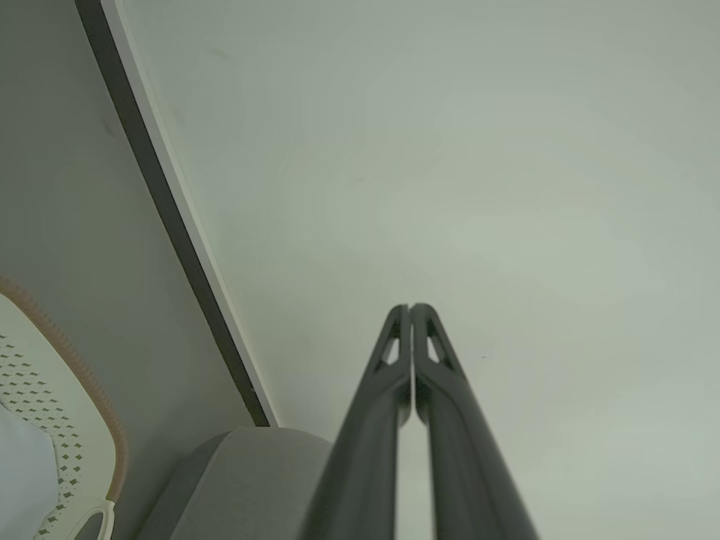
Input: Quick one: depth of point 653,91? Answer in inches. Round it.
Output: I'd estimate 19 inches.
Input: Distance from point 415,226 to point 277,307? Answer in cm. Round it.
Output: roughly 34 centimeters
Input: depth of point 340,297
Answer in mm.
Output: It's roughly 753 millimeters from the lens.
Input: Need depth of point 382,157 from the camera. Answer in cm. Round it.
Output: Somewhere near 60 centimeters.
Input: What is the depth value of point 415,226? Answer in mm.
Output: 650 millimeters from the camera.
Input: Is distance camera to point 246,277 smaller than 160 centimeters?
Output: Yep
